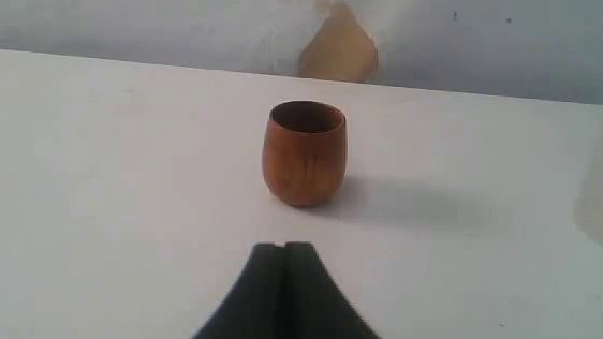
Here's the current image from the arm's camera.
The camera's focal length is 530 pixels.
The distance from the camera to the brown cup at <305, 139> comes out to 42.0 cm.
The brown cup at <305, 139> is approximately 6.9 cm in width.
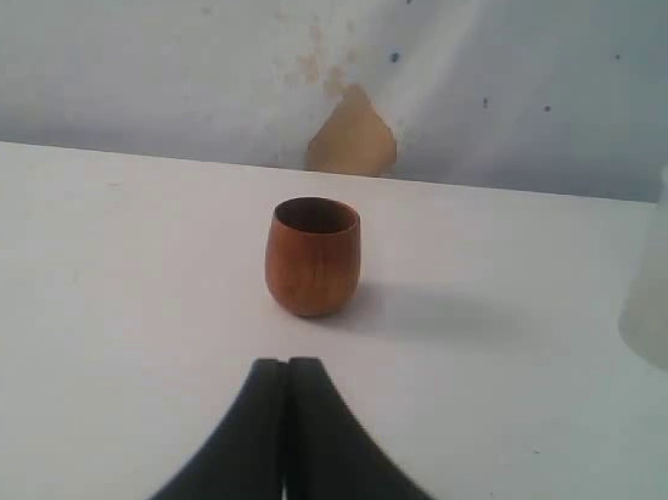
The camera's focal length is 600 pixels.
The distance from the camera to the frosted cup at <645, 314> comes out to 43.7 cm.
